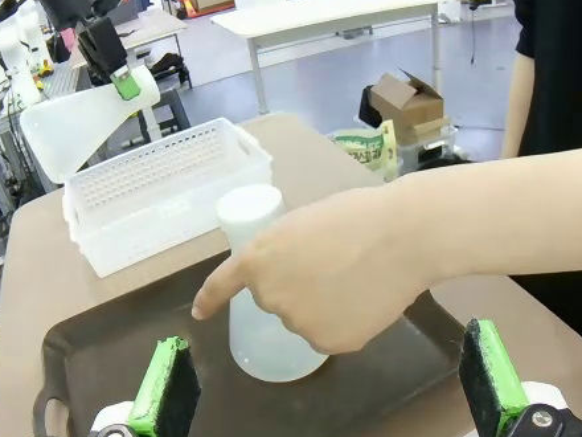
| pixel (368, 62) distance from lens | 3903 mm |
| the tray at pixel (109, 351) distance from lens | 496 mm |
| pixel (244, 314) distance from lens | 396 mm |
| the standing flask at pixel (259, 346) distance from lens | 402 mm |
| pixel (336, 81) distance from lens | 3625 mm |
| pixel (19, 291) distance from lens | 615 mm |
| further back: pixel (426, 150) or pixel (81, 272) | pixel (426, 150) |
